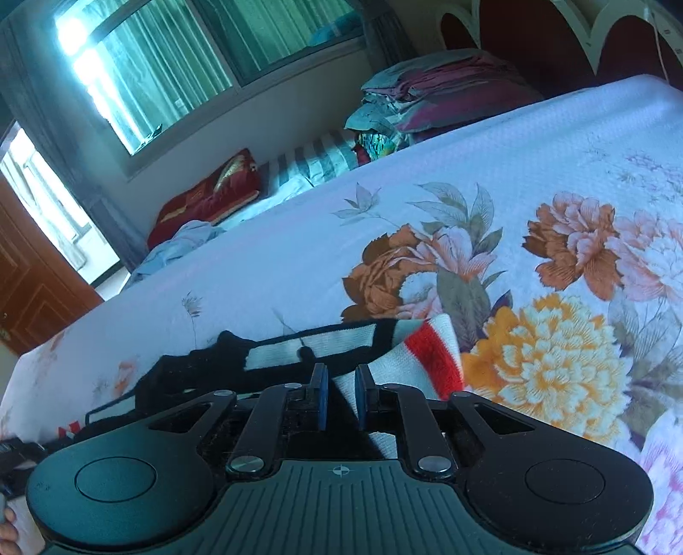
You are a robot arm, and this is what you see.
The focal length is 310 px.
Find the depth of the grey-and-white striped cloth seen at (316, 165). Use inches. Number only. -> 50.9
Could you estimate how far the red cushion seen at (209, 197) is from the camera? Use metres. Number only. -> 1.334
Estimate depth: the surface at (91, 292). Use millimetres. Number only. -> 2090
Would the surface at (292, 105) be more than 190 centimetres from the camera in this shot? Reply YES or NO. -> NO
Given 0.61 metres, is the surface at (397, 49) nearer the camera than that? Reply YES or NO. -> NO
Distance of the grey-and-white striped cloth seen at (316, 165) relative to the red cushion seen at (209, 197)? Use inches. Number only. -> 20.2
